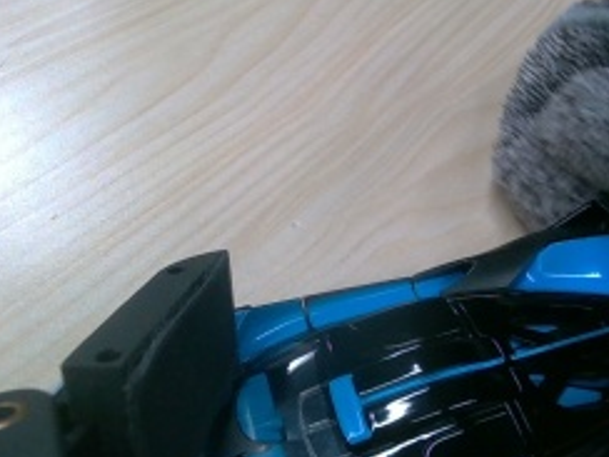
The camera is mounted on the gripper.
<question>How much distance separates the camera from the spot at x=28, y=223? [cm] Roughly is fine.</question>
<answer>about 16 cm</answer>
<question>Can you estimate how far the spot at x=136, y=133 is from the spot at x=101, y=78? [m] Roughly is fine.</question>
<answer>about 0.04 m</answer>
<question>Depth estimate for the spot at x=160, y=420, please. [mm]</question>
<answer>about 69 mm</answer>
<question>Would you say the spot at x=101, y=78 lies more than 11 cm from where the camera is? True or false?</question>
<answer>true</answer>
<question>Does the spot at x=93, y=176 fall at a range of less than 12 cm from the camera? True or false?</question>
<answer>false</answer>
